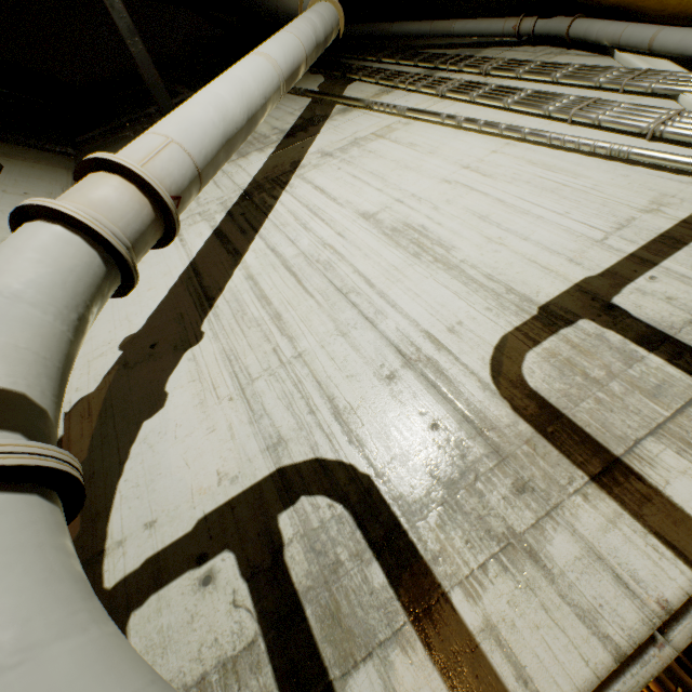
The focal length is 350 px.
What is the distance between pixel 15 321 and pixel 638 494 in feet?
9.15

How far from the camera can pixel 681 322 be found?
2.04 metres

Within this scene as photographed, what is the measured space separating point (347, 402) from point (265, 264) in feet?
6.05

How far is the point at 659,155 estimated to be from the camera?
2939 mm

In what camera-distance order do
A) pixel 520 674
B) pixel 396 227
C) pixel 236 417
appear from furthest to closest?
pixel 396 227
pixel 236 417
pixel 520 674

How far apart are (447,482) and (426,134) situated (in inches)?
176

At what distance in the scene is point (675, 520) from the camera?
4.80 ft

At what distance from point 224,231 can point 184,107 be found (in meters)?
1.40

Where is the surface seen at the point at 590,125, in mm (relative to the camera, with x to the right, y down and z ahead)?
(2672, -2401, 3775)

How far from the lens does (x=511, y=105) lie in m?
4.32

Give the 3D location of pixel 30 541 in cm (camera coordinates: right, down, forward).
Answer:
(-91, 57, 100)

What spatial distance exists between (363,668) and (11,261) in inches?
91.4

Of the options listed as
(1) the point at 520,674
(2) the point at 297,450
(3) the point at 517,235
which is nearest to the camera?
(1) the point at 520,674

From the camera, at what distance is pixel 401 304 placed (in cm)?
263

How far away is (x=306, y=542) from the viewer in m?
1.71

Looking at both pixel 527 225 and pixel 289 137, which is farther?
pixel 289 137

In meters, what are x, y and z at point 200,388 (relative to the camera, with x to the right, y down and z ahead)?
(-1.05, 0.31, 2.51)

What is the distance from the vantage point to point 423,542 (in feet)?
5.27

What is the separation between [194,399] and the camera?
246 centimetres

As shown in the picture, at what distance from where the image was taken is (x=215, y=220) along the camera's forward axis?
4227 millimetres

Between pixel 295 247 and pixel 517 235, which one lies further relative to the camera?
pixel 295 247

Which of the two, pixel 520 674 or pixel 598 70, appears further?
pixel 598 70

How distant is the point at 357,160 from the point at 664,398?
4.07 metres
